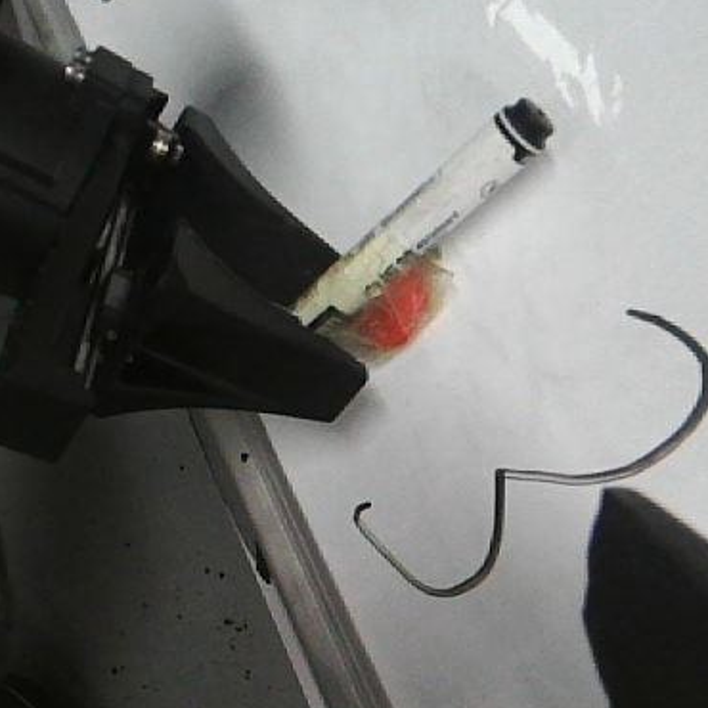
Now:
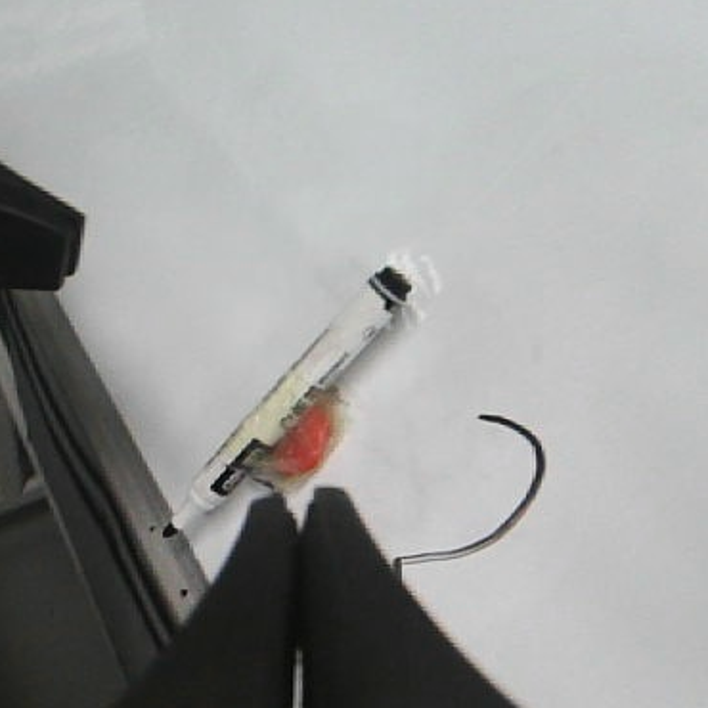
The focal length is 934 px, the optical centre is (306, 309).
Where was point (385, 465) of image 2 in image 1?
[494, 352]
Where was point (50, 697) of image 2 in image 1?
[132, 428]
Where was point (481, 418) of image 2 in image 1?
[630, 313]
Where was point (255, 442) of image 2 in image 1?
[332, 310]
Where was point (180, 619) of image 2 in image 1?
[241, 490]
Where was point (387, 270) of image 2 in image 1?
[521, 104]
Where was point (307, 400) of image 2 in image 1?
[399, 266]
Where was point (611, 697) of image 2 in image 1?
out of view
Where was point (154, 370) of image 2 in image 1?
hidden
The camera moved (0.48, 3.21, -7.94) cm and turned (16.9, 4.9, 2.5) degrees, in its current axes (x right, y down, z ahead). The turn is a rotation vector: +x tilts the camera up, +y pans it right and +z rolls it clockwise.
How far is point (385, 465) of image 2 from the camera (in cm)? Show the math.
Match in image 1: (494, 352)
Lens distortion: small
Corrected for the turn = (494, 352) rotated by (-16.9, -4.9, -2.5) degrees = (428, 631)
Parallax in y = 631 - 465 = 166 px
Pixels from centre = 631 - 309 = 322 px
Depth = (focal length · move down - pixels from centre · move ahead) / parallax = (934 · 3.21 - 322 · (-7.94)) / 166 = (2998.14 - (-2556.68)) / 166 = 5554.82 / 166 = 33.5 cm
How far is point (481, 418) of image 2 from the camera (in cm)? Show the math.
Match in image 1: (630, 313)
Lens distortion: small
Corrected for the turn = (630, 313) rotated by (-16.9, -4.9, -2.5) degrees = (560, 580)
Parallax in y = 580 - 418 = 162 px
Pixels from centre = 580 - 309 = 271 px
Depth = (focal length · move down - pixels from centre · move ahead) / parallax = (934 · 3.21 - 271 · (-7.94)) / 162 = (2998.14 - (-2151.74)) / 162 = 5149.88 / 162 = 31.8 cm
